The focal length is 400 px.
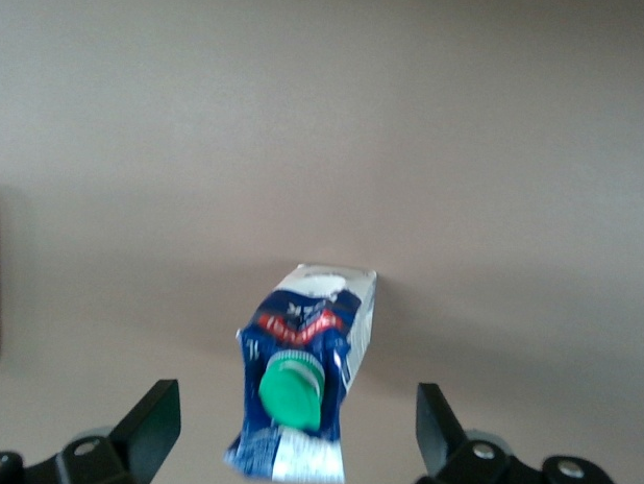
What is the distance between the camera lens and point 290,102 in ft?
1.21

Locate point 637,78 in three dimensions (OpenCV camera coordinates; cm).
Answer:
(25.2, -13.1, 31.7)

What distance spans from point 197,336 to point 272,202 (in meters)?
0.16

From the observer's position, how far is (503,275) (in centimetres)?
35.6

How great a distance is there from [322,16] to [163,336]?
1.142 feet

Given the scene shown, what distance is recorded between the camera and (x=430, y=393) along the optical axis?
134mm

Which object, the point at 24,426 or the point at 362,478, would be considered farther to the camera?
the point at 24,426

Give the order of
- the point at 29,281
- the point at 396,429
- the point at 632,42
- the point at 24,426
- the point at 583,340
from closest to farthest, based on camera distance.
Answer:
1. the point at 632,42
2. the point at 583,340
3. the point at 396,429
4. the point at 29,281
5. the point at 24,426

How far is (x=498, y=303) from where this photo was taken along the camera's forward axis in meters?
0.36

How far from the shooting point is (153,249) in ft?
1.35

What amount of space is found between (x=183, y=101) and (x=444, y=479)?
0.38 m

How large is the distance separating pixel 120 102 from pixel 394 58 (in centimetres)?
26.5

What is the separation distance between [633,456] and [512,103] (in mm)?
335

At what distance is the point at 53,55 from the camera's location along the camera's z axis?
402mm

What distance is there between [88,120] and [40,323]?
0.23m

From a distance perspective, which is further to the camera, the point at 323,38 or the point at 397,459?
the point at 397,459

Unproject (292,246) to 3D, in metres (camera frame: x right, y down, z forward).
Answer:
(-0.028, 0.004, 0.386)

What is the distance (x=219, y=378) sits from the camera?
419 millimetres

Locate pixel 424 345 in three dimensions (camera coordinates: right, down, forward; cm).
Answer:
(9.7, 9.8, 37.7)

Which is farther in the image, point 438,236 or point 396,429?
point 396,429

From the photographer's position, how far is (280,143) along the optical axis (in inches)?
14.72

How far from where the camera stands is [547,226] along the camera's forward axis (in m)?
0.34

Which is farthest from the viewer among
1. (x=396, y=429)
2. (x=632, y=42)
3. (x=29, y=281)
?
(x=29, y=281)
